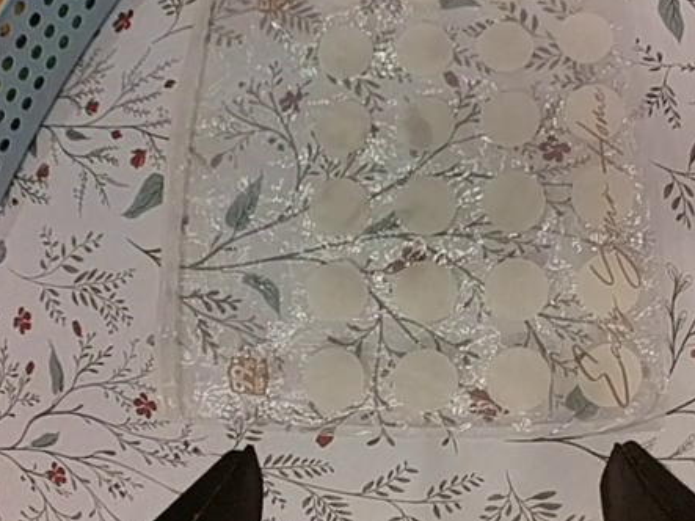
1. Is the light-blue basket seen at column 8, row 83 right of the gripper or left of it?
left
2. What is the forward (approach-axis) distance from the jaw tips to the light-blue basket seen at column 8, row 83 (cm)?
~18.7 centimetres
